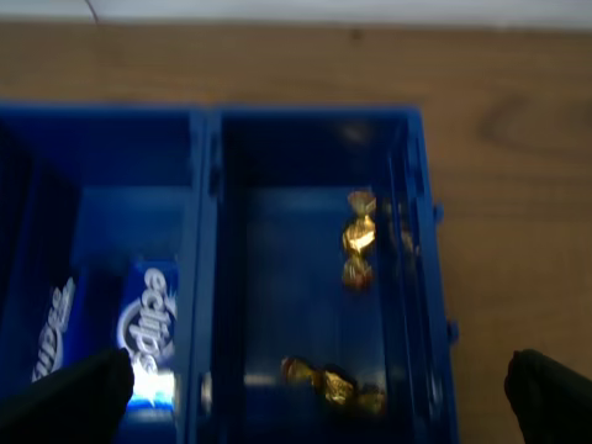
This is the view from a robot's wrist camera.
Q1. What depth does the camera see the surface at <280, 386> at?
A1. Looks like 225 millimeters.

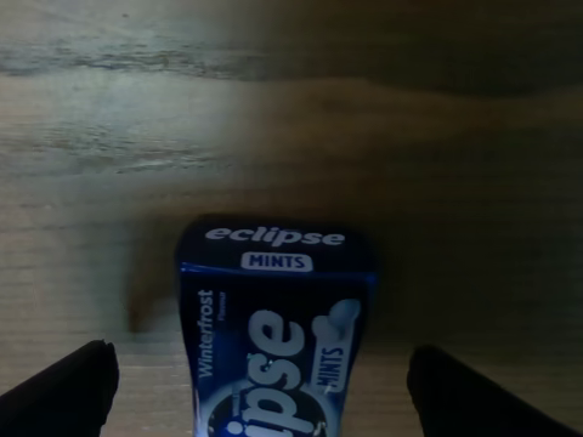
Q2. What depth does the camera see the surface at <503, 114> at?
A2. Looks like 92 millimeters.

